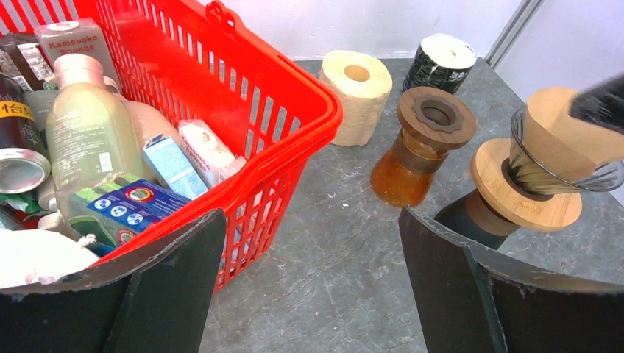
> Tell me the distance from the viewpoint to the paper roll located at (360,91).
45.1 cm from the camera.
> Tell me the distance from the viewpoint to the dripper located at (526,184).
32.2 cm from the camera.
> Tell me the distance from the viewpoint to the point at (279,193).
27.2 cm from the camera.
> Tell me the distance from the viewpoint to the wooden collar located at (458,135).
37.5 cm from the camera.
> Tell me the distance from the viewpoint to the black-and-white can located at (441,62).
54.8 cm from the camera.
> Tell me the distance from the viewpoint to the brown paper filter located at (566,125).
27.4 cm from the camera.
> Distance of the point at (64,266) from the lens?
24.4 cm, roughly.
